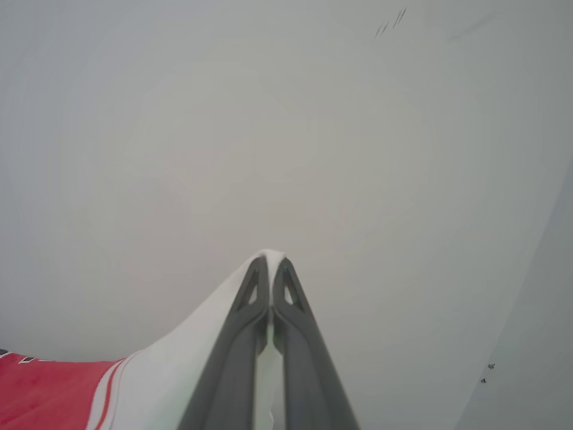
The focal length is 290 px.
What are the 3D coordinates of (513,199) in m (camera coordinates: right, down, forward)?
(0.276, -0.018, 0.371)

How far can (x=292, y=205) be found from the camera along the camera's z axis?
40.3cm

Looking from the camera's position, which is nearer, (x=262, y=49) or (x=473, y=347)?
(x=262, y=49)

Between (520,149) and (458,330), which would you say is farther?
(458,330)

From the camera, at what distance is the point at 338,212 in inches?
15.61

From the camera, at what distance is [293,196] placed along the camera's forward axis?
40.0 cm

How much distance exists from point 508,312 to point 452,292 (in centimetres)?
8.5

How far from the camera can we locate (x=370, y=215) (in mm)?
393

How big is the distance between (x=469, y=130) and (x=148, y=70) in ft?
1.345

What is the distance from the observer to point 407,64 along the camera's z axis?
349 mm

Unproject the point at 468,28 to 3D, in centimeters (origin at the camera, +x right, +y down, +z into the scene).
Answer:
(19.5, -19.9, 33.4)

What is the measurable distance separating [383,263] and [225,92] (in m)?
0.307

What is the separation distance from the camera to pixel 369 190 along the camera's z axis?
387 millimetres

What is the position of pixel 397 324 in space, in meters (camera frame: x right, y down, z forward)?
(0.158, 0.157, 0.417)

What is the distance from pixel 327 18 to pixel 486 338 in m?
0.472

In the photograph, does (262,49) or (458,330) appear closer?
(262,49)

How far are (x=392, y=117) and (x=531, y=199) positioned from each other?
19.6 centimetres

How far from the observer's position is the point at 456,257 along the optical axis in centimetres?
39.6

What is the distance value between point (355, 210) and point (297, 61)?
0.641 ft

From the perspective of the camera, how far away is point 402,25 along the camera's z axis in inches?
13.48

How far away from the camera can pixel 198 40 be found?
1.233 ft
